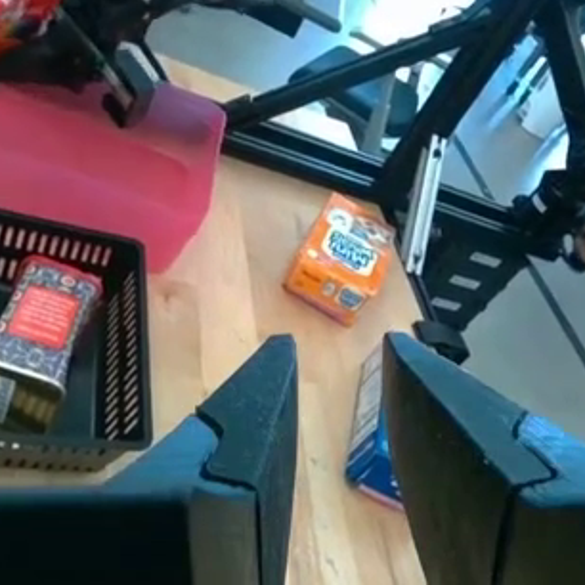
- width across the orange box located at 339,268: 2.8 inches
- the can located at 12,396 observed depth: 11.9 inches
